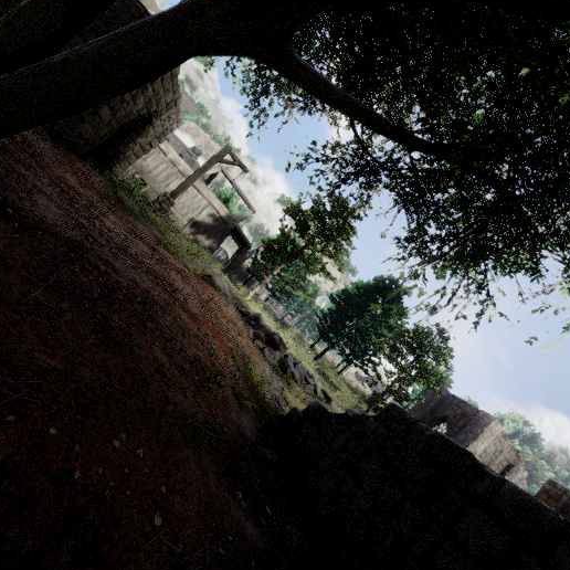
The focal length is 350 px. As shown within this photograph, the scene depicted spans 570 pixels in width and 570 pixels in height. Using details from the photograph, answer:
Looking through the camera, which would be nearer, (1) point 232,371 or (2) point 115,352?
(2) point 115,352

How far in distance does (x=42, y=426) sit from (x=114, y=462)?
2.26ft

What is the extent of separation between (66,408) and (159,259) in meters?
7.56

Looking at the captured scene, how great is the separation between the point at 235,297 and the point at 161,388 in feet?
37.2

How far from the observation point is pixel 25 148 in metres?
7.84

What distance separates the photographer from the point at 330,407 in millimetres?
14388

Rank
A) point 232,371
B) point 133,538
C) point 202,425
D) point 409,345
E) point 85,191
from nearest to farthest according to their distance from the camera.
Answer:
1. point 133,538
2. point 202,425
3. point 232,371
4. point 85,191
5. point 409,345

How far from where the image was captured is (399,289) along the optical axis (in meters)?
31.2

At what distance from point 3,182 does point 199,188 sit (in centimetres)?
2295

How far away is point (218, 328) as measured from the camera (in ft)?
28.9

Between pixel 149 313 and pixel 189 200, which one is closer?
pixel 149 313

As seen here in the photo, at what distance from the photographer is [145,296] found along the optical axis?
6.32 m

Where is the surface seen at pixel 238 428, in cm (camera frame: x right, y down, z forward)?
(-80, 243, 583)

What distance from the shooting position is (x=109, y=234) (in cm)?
816

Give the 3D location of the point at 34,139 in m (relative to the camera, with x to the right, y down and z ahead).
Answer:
(-6.26, -3.61, 8.84)

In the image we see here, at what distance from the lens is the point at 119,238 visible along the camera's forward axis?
340 inches

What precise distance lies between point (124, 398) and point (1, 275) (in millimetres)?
1856

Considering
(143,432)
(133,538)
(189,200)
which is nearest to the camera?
(133,538)

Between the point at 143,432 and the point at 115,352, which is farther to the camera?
the point at 115,352

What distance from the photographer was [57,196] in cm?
744

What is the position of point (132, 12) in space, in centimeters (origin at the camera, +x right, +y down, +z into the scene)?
(-468, -826, 1108)

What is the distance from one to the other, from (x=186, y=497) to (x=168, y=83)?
1370 centimetres

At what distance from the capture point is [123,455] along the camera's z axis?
3.13 m
